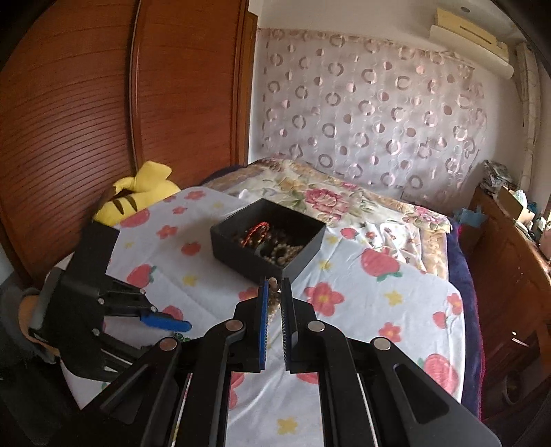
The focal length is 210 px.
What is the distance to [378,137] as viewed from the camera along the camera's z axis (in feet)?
5.416

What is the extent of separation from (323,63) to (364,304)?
6.957 ft

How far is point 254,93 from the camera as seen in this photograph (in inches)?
77.61

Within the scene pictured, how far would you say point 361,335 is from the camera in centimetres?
22.9

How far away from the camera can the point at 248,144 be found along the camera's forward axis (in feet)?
7.654

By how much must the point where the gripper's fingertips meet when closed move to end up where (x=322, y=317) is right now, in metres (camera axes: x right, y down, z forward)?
(0.060, 0.073, 0.122)

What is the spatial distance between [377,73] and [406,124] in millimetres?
538

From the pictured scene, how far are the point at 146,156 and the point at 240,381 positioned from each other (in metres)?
0.973

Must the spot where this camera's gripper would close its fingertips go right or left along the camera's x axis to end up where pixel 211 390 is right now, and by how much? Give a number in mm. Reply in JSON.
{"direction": "left", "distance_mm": 20}

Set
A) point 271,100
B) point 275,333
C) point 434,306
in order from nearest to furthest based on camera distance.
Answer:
point 275,333, point 434,306, point 271,100

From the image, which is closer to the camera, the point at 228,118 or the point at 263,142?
the point at 228,118

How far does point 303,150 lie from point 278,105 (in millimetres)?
567

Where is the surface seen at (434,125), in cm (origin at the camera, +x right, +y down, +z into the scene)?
(141.5, -94.1, 129.5)

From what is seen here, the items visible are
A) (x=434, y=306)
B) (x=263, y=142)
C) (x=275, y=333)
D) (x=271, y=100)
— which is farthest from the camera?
(x=263, y=142)

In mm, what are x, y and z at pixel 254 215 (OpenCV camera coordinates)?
(-35, -29, 375)

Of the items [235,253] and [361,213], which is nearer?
[235,253]

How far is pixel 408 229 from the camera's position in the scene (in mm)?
947

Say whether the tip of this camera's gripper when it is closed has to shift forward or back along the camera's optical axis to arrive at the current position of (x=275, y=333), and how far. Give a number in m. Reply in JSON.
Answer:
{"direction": "forward", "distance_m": 0.101}

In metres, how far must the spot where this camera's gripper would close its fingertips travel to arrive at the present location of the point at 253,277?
0.162

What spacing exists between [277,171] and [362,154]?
102.8 centimetres

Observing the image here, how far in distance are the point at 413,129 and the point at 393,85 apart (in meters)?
0.443

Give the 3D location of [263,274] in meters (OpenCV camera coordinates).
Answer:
(-0.014, 0.055, 0.268)

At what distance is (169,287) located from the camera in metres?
0.270

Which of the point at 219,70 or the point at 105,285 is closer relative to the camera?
the point at 105,285

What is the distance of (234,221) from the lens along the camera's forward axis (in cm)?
33.6

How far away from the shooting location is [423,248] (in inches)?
32.13

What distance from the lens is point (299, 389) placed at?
0.174 m
